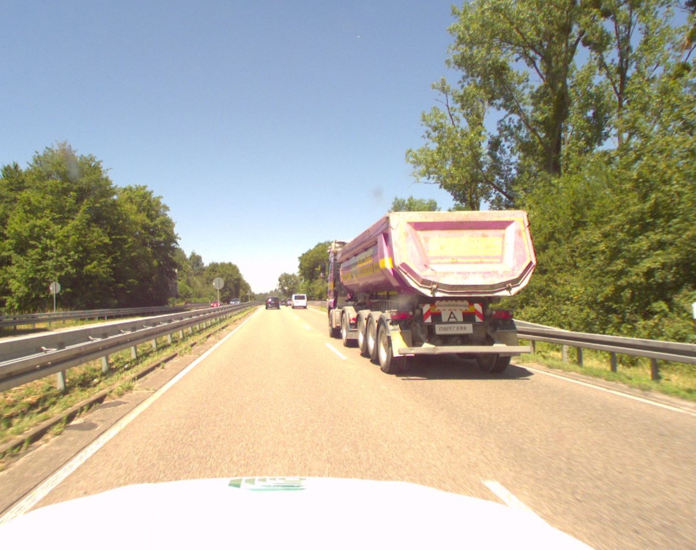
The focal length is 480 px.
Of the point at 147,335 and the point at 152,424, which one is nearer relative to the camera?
the point at 152,424

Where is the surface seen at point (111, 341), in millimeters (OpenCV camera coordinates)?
(-4477, 1220, 8328)

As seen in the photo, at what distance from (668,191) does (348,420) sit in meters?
11.1

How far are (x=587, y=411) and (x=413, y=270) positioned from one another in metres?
3.03

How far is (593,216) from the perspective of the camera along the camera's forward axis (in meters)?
18.9

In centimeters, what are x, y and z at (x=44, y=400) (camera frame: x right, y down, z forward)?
(-422, 172, 594)

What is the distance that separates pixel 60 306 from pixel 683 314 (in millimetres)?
36963

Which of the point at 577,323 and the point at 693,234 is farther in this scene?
the point at 577,323

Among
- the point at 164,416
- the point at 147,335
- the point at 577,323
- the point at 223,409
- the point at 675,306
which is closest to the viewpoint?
the point at 164,416

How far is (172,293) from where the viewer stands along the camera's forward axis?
6964 centimetres

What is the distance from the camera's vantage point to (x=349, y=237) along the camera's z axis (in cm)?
1560

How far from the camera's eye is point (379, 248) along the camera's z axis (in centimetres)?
1050

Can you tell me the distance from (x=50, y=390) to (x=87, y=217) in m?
37.8

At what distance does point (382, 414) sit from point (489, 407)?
166cm

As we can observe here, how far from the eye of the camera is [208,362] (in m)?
11.0

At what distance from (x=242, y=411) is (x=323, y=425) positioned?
1211mm

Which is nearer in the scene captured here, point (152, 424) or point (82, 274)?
point (152, 424)

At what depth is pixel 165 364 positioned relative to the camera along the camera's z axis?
10.1 meters

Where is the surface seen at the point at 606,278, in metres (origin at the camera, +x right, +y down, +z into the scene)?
(7.60, 0.14, 16.43)

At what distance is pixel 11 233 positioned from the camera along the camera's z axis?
1270 inches

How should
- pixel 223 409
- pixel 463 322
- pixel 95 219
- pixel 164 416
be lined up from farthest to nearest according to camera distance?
1. pixel 95 219
2. pixel 463 322
3. pixel 223 409
4. pixel 164 416

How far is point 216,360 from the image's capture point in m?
11.4

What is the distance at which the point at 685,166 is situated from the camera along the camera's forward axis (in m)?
13.9
